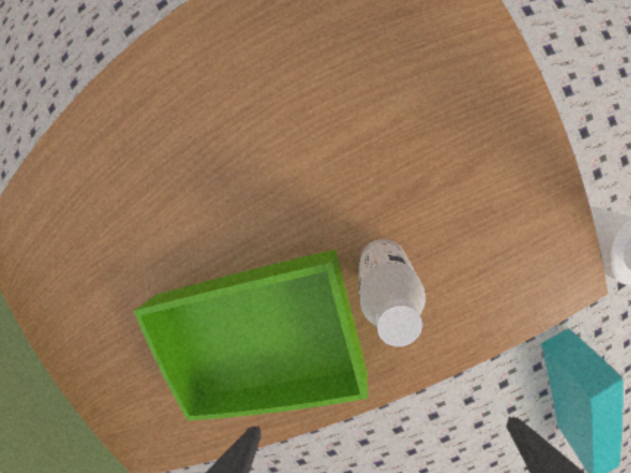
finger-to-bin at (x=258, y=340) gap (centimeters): 31.6
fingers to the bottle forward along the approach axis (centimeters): 13.4
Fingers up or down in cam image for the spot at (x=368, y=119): up
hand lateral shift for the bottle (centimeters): 1.4 to the right
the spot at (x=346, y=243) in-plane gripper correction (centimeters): 2.1 to the left; 1.7 up
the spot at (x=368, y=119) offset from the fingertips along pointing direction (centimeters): 26.7
